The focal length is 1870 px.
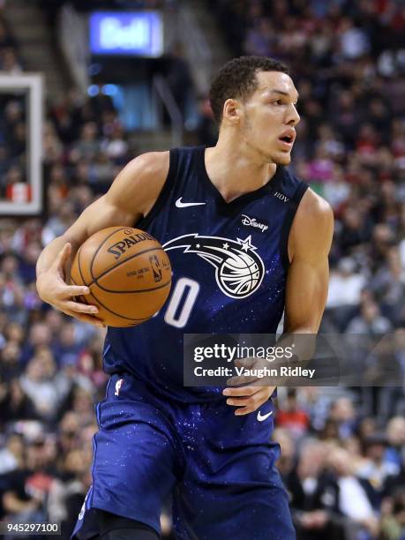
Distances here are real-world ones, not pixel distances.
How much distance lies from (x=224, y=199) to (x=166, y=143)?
22228 millimetres

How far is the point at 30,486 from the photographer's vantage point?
47.4ft

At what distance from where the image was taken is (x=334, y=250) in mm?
22866

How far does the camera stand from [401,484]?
51.7ft

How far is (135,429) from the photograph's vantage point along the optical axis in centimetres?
705

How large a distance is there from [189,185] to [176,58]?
2341cm

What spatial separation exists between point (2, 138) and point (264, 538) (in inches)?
361

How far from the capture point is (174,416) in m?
7.20

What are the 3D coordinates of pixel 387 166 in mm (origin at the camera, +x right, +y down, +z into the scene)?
(2554, -1429, 25778)

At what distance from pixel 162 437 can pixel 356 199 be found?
17.2m

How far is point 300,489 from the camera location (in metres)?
14.8

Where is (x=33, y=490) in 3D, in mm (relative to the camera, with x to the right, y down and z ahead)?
(-1301, 1691, 14366)

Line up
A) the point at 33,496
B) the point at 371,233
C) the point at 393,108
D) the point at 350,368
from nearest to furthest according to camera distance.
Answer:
1. the point at 350,368
2. the point at 33,496
3. the point at 371,233
4. the point at 393,108

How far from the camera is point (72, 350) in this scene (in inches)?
711

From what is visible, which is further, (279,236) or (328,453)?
(328,453)

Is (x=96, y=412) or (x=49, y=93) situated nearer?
(x=96, y=412)

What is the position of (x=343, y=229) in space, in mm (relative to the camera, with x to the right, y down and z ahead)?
(1755, -499, 23258)

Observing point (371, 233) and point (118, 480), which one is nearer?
point (118, 480)

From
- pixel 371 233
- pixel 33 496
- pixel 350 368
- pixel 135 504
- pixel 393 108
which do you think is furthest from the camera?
pixel 393 108

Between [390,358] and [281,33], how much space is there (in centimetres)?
1975

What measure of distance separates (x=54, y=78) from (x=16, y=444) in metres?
16.4

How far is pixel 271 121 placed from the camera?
291 inches

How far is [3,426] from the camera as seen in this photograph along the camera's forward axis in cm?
1624
